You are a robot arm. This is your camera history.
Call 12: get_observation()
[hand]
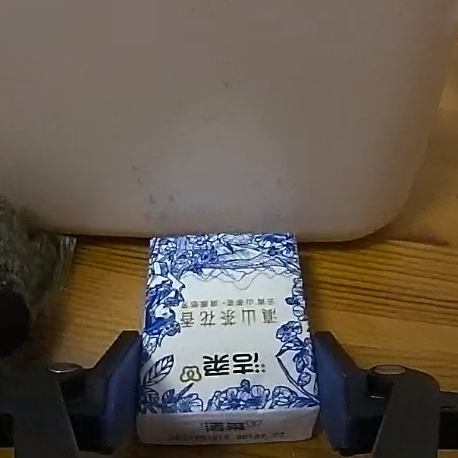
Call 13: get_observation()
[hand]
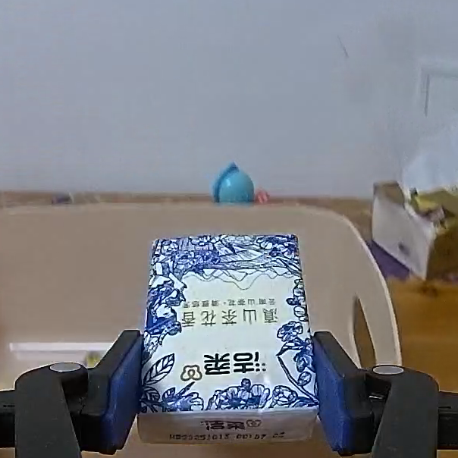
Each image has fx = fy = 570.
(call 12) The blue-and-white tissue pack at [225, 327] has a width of four centimetres.
